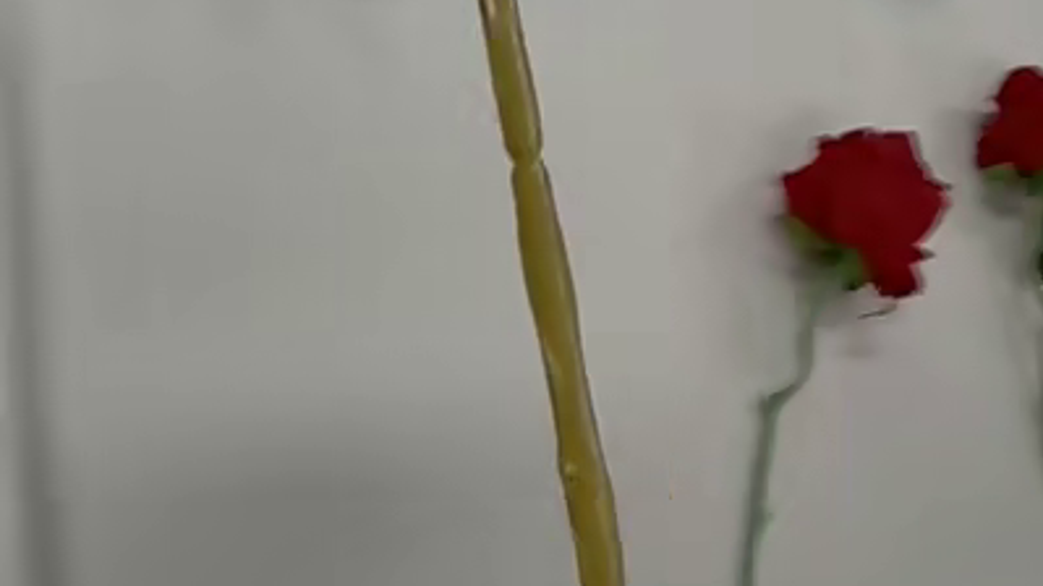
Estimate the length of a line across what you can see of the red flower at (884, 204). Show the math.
Real span ≈ 6.8 cm
Edges: (817, 145), (921, 236)
Apparent span = √((921 − 817)² + (236 − 145)²) = 138 px
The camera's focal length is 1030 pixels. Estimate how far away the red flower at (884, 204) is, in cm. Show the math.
Distance = focal length × real span ÷ apparent span = 1030 × 6.8 ÷ 138 = 50.8 cm
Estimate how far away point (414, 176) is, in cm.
43.7
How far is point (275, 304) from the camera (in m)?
0.39
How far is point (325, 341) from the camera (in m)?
0.40
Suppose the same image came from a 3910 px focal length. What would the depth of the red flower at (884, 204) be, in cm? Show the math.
Distance = focal length × real span ÷ apparent span = 3910 × 6.8 ÷ 138 = 192.7 cm
